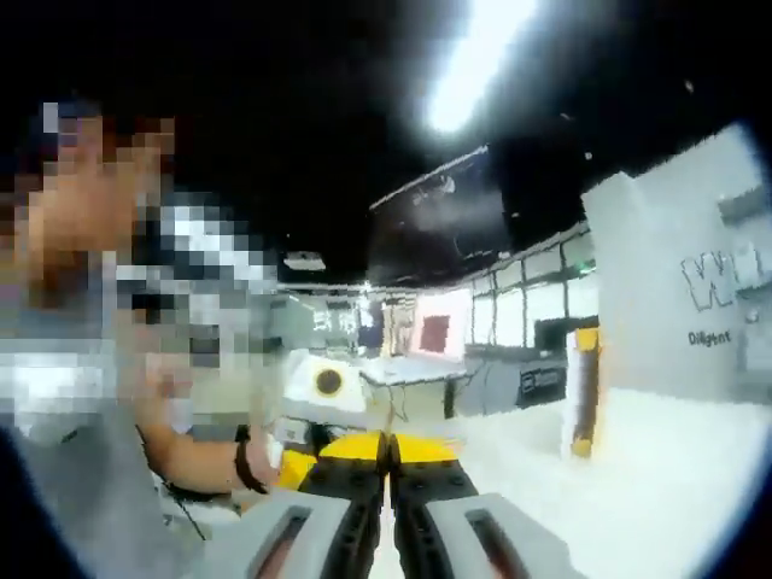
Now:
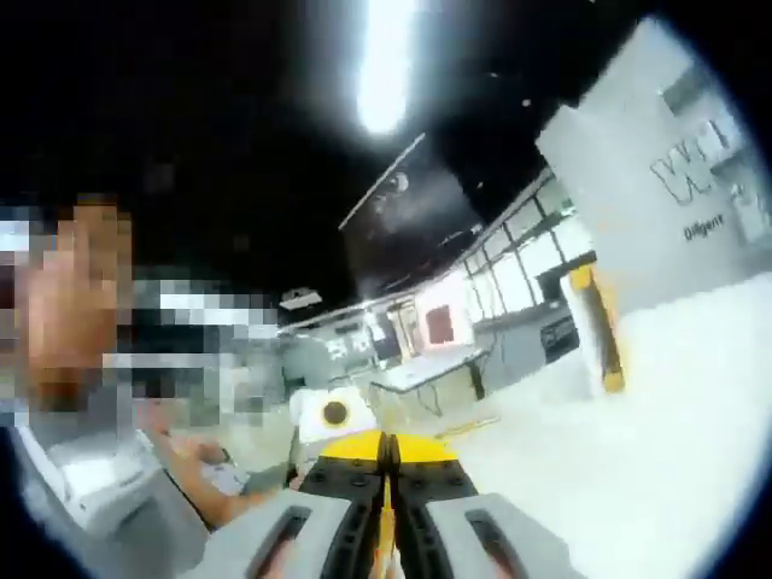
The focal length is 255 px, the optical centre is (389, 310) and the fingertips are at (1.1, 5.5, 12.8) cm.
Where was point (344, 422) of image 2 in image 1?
[335, 394]
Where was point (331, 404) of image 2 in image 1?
[328, 372]
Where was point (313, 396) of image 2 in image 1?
[310, 358]
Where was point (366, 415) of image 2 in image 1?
[357, 395]
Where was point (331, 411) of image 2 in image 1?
[326, 379]
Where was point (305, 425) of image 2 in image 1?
[296, 384]
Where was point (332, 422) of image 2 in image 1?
[323, 390]
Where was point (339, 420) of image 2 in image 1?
[331, 390]
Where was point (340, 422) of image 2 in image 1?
[331, 393]
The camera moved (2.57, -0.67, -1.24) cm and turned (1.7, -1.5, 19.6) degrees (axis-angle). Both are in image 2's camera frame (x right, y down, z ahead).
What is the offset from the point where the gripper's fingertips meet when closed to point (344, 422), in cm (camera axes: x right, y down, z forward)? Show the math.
In image 1: (335, 394)
Lens distortion: too large to triangulate
Estimated depth: about 21.6 cm
Right of the camera: about -4.2 cm
Down from the camera: about 10.4 cm
From the fingertips = (right, down, depth) - fingertips = (-4.2, 10.4, 21.6) - (1.1, 5.5, 12.8) = (-5.3, 4.9, 8.8) cm
Between the fingers? no
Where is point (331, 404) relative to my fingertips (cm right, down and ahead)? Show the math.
In image 1: (328, 372)
Lens distortion: too large to triangulate
Estimated depth: about 22.3 cm
Right of the camera: about -5.5 cm
Down from the camera: about 8.9 cm
From the fingertips = (right, down, depth) - fingertips = (-5.5, 8.9, 22.3) - (1.1, 5.5, 12.8) = (-6.6, 3.4, 9.5) cm
Between the fingers? no
